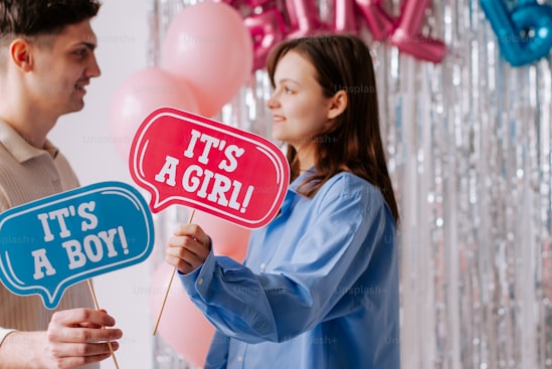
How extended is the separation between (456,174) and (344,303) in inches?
52.2

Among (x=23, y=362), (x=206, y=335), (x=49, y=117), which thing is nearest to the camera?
(x=23, y=362)

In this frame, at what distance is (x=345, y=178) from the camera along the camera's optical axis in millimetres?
1514

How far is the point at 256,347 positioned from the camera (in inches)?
61.8

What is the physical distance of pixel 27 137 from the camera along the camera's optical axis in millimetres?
1482

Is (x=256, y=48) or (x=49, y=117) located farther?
(x=256, y=48)

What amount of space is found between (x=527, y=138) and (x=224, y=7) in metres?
1.05

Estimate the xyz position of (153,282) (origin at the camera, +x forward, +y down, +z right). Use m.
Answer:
(2.45, 0.27, -0.34)

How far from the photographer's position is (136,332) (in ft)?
9.13

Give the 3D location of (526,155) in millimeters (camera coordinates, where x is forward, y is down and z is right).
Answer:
(2747, -92, 791)

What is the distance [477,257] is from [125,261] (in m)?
1.65

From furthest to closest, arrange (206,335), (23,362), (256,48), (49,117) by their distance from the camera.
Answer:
(256,48)
(206,335)
(49,117)
(23,362)

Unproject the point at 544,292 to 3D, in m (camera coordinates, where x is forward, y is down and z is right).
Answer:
(2.74, 0.34, 0.85)

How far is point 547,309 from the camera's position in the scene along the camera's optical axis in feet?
9.00

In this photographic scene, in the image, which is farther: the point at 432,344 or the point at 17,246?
the point at 432,344

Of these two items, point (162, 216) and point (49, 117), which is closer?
point (49, 117)

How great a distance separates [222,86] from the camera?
2358mm

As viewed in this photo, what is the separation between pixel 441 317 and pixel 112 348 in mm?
1691

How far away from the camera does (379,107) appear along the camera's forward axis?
8.99ft

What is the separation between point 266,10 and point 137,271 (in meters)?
0.91

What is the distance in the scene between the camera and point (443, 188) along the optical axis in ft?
8.99

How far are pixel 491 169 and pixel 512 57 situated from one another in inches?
13.8

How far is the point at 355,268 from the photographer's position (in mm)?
1477
